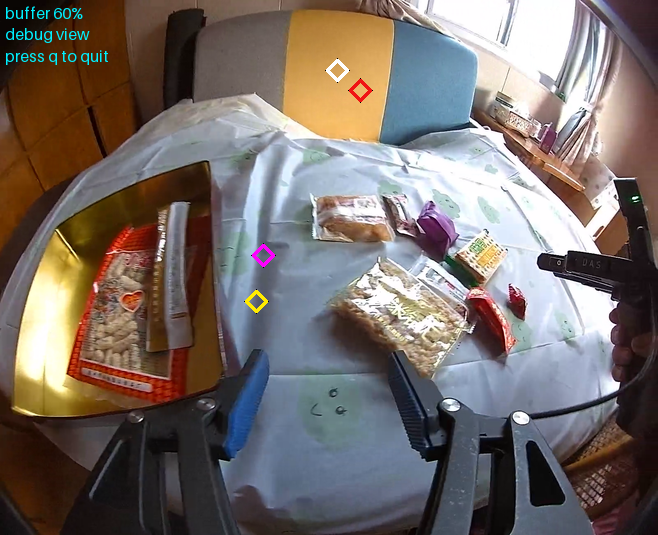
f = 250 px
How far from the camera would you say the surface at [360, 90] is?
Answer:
That's 70.6 cm.
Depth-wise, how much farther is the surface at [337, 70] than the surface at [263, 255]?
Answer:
40.3 cm farther.
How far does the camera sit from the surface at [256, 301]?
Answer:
That's 21.8 cm.
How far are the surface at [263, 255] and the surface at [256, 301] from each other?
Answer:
Approximately 5.3 cm.
